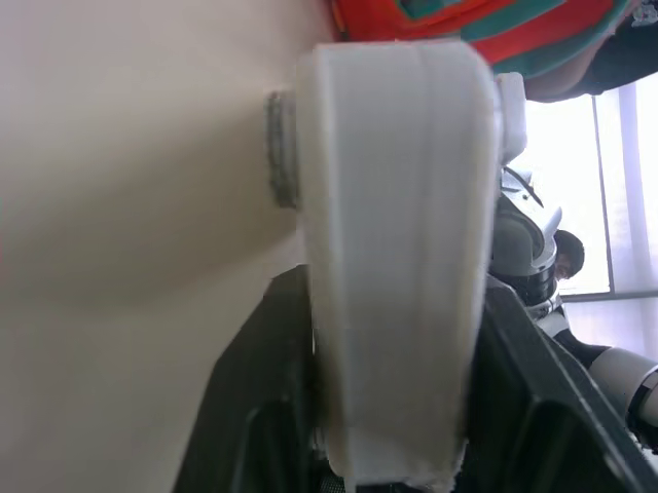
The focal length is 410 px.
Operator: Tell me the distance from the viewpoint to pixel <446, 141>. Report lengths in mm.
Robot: 60 mm
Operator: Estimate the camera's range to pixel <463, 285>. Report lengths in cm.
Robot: 6.1 cm
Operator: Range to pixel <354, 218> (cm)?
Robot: 6.1 cm
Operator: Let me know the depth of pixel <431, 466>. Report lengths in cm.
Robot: 7.2 cm
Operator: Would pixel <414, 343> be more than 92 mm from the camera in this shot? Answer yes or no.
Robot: No
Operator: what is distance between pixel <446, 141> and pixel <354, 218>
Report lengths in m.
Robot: 0.018 m
